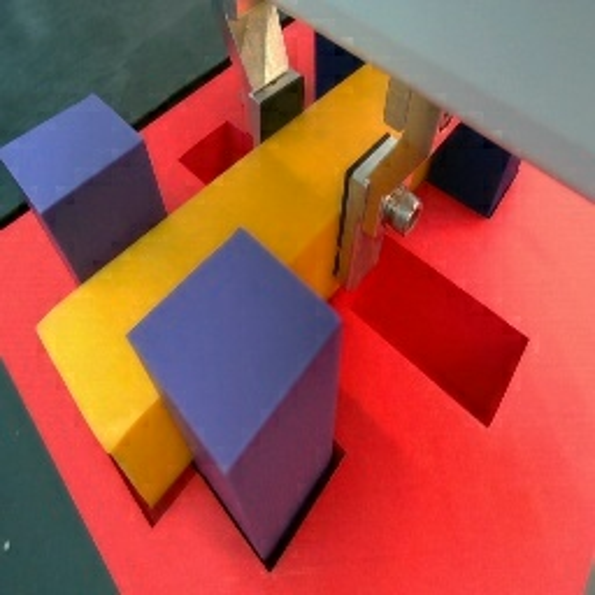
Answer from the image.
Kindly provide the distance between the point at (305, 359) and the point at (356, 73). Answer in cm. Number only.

12.3

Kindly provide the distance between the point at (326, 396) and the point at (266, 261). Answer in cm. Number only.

2.6

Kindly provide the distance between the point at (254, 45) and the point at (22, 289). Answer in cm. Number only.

12.1

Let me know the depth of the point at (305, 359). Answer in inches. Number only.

2.6

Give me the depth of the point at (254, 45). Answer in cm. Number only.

12.1

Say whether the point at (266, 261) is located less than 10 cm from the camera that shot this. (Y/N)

Y

